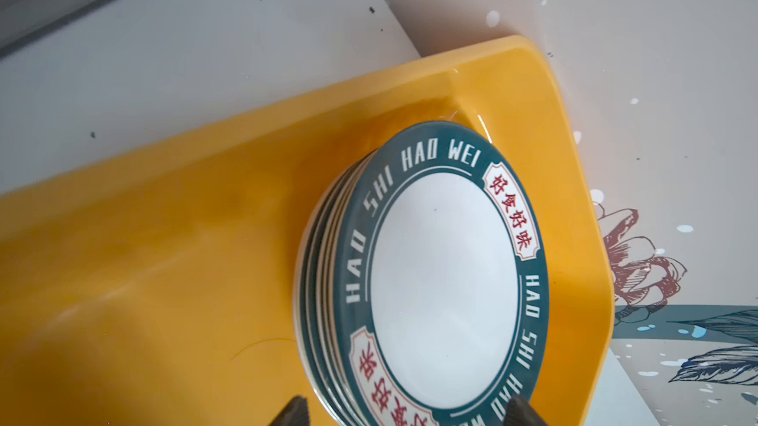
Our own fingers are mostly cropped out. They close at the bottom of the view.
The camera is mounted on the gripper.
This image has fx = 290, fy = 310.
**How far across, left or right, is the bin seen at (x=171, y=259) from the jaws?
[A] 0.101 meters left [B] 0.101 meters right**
[A]

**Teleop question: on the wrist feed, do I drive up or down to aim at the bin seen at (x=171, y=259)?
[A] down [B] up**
[B]

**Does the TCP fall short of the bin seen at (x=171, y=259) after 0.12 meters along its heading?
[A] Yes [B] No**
[B]

